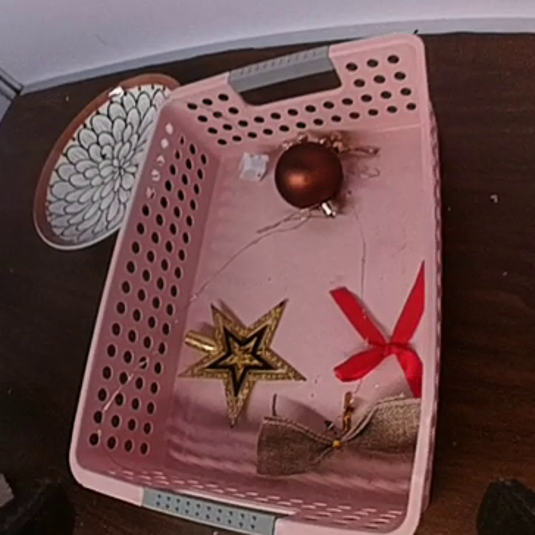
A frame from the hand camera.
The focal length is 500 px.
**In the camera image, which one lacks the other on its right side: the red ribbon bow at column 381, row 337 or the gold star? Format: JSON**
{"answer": "the red ribbon bow"}

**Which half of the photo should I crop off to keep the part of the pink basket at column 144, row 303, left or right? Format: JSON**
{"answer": "right"}

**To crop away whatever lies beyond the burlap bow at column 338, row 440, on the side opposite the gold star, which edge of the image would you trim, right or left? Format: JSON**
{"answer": "right"}

